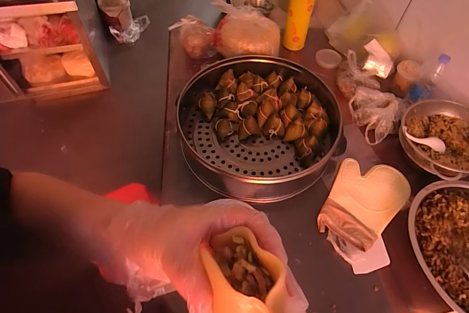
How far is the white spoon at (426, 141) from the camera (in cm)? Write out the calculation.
Opposite edges: (402, 129), (445, 148)
Actual size across the view ≈ 13.4 cm
Size in pixels = √((445 - 402)² + (148 - 129)²) = 47 px
Focal length ≈ 270 px
Depth = focal length × actual size / size in pixels = 270 × 13.4 / 47 = 77.0 cm
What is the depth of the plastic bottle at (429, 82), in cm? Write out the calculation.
Opposite edges: (450, 56), (409, 102)
Actual size across the view ≈ 20.0 cm
Size in pixels = √((450 - 409)² + (102 - 56)²) = 62 px
Depth = focal length × actual size / size in pixels = 270 × 20.0 / 62 = 87.1 cm
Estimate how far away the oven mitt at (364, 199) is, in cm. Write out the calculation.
Opposite edges: (384, 164), (350, 244)
Actual size across the view ≈ 23.1 cm
Size in pixels = √((384 - 350)² + (244 - 164)²) = 87 px
Depth = focal length × actual size / size in pixels = 270 × 23.1 / 87 = 71.7 cm
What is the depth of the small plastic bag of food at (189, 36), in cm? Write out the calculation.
Opposite edges: (182, 17), (212, 56)
Actual size across the view ≈ 18.4 cm
Size in pixels = √((212 - 182)² + (56 - 17)²) = 49 px
Depth = focal length × actual size / size in pixels = 270 × 18.4 / 49 = 101.4 cm
